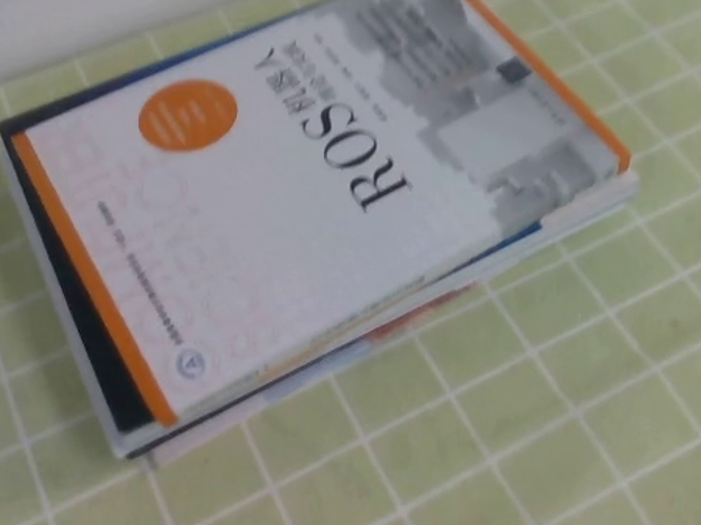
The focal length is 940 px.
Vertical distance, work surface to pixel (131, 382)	4.0 cm
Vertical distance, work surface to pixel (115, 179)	5.9 cm
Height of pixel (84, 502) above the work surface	0.0 cm
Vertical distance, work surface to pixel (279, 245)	5.8 cm
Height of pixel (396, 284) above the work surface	5.6 cm
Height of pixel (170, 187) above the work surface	6.0 cm
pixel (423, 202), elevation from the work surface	5.8 cm
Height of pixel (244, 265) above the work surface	5.8 cm
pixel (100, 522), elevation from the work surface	0.0 cm
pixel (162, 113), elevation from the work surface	6.0 cm
